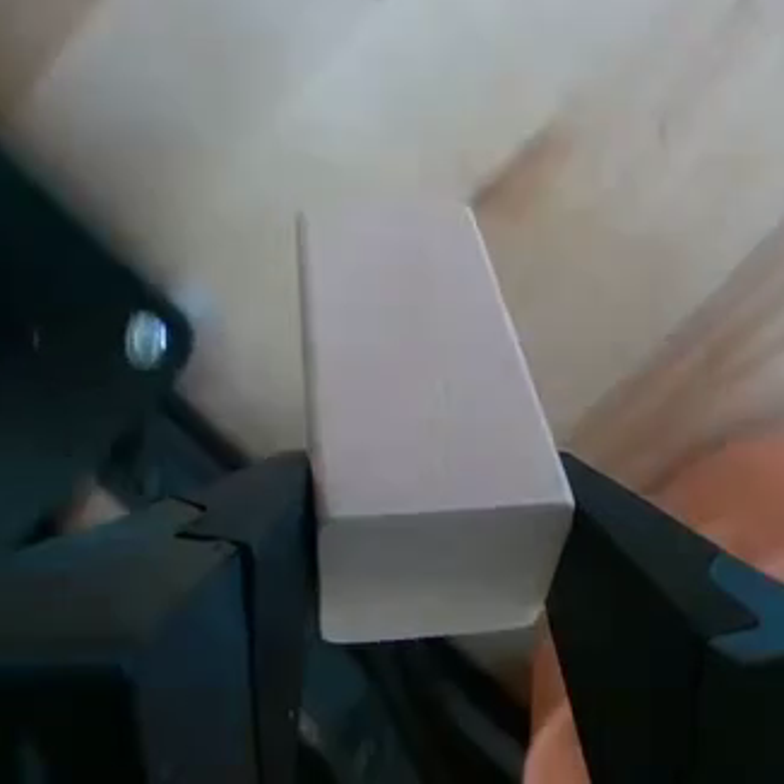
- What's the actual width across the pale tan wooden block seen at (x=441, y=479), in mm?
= 28
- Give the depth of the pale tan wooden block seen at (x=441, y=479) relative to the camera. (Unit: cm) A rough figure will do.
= 9
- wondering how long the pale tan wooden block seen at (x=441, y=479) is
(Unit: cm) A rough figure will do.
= 6
